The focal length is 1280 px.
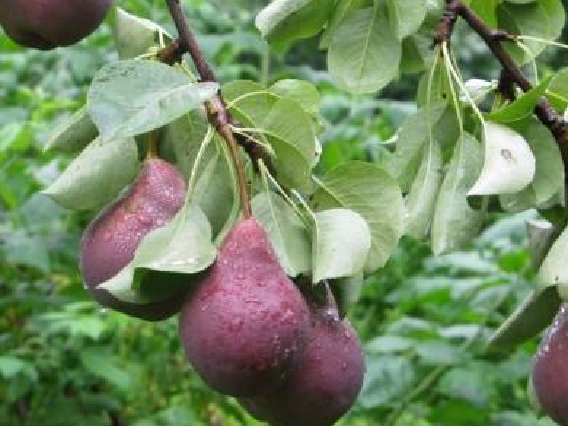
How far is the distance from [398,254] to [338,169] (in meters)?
1.50

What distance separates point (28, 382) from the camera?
192cm

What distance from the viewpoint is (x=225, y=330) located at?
731 millimetres

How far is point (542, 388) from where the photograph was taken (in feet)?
2.89

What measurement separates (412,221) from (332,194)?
9cm

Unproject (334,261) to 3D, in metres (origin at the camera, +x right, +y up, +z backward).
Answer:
(0.03, -0.03, -0.77)

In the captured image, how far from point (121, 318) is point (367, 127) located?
0.75m

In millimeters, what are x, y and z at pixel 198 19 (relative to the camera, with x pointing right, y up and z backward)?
(-177, 401, -2665)

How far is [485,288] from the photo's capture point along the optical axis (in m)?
1.99

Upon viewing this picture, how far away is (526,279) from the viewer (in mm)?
2113

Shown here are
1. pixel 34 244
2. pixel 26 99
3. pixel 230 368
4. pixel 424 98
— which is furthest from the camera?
pixel 26 99

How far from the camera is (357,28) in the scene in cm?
103

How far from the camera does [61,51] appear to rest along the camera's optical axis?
8.63 feet

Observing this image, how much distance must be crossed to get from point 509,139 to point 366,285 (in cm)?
152

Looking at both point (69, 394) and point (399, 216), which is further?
point (69, 394)

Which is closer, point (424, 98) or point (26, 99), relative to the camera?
point (424, 98)

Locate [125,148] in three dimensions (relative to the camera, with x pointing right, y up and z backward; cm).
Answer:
(-10, 4, -84)

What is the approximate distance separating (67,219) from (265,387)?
1.45m

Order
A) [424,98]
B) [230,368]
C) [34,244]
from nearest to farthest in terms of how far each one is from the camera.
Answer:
1. [230,368]
2. [424,98]
3. [34,244]

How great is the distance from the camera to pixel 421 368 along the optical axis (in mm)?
2106

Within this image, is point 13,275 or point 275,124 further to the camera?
point 13,275

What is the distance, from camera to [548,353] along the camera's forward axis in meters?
0.88

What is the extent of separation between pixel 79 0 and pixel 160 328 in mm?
1387
